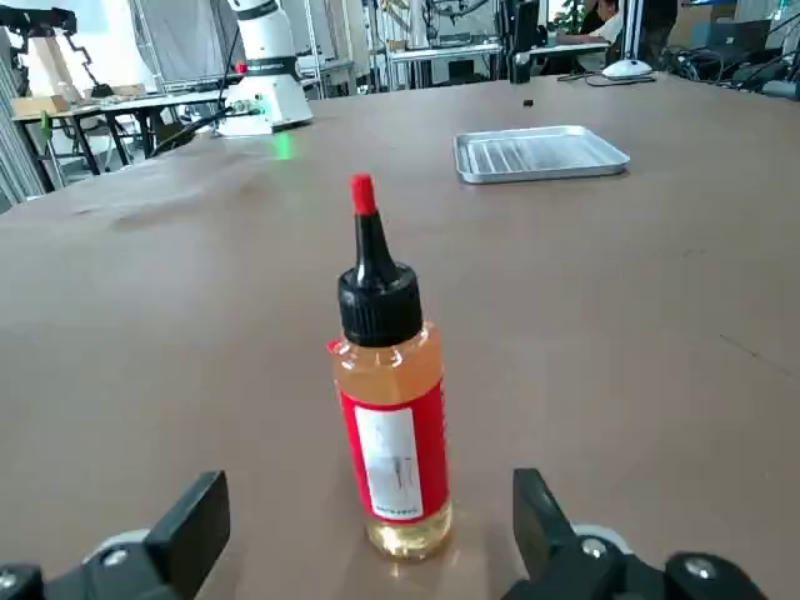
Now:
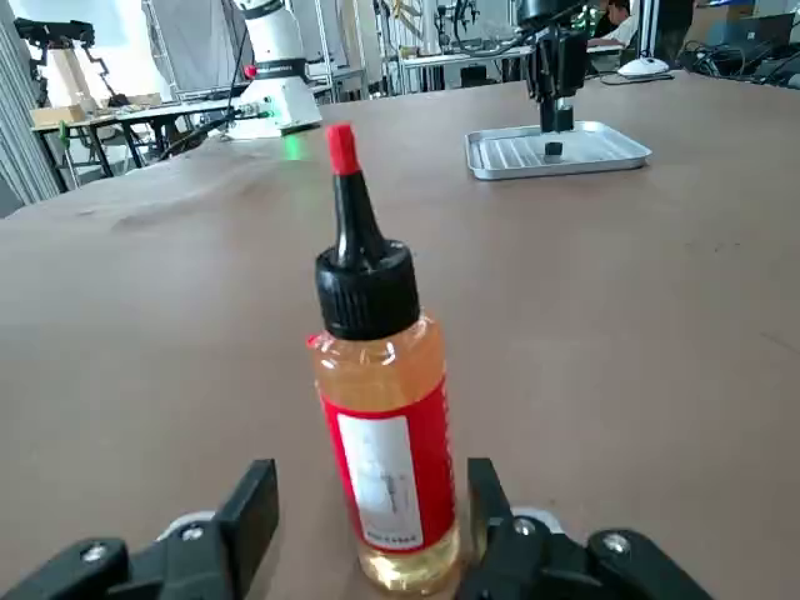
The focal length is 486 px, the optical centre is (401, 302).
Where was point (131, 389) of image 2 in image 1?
[148, 385]
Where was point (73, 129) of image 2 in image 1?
[55, 119]
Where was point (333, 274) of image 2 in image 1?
[354, 294]
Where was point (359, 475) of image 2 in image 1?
[371, 457]
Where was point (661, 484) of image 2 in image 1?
[625, 466]
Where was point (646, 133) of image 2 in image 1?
[627, 136]
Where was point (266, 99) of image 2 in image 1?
[257, 96]
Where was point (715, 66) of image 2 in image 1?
[695, 70]
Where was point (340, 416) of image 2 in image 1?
[357, 409]
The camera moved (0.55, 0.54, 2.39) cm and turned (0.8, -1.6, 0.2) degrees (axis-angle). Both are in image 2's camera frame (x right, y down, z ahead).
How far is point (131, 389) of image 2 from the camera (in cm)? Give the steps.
Match in image 1: (148, 385)
Lens distortion: small
With the camera's turn undone = (148, 385) rotated by (-0.8, 1.6, -0.2) degrees = (165, 392)
Shift in x = 165 − 131 = 34 px
Pixels from centre = 165 − 401 = -236 px
Depth = (focal length × move right − pixels from centre × move ahead) ÷ shift = (486 × 0.55 − (-236) × 2.39) ÷ 34 = (267.3 − (-564.04)) ÷ 34 = 831.34 ÷ 34 = 24.5 cm
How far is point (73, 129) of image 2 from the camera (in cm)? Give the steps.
Match in image 1: (55, 119)
Lens distortion: small
With the camera's turn undone = (55, 119) rotated by (-0.8, 1.6, -0.2) degrees = (76, 131)
Shift in x = 76 − 73 = 3 px, too small to triangulate
Estimated depth ≈ 287.6 cm
